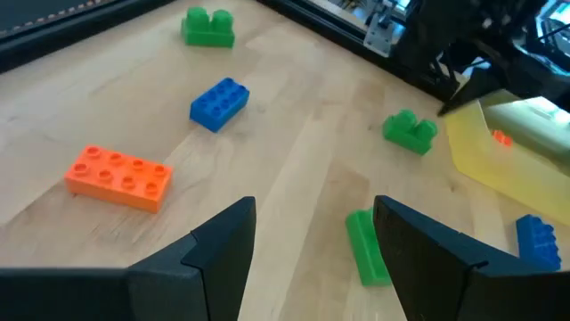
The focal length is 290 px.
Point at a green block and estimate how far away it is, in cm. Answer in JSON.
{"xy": [205, 32], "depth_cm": 36.2}
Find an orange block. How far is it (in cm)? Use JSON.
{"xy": [111, 176], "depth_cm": 20.3}
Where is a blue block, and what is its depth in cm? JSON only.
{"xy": [223, 101], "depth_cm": 29.1}
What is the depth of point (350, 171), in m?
0.322
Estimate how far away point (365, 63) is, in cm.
50.5
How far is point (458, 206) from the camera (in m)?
0.350
